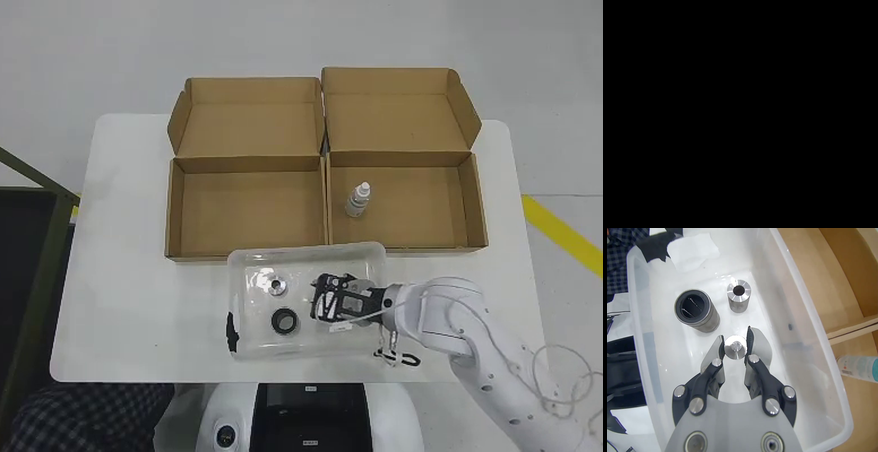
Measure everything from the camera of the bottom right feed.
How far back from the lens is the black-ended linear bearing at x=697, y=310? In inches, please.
It's about 6.6 inches away.
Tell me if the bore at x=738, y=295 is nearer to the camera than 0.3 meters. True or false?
true
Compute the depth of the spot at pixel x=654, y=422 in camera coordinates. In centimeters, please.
It's about 8.8 centimeters away.
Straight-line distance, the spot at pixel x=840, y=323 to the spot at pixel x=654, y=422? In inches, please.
About 12.9 inches.
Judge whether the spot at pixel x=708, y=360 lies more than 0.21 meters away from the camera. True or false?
false
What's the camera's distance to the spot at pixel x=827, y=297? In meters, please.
It's roughly 0.204 meters from the lens.
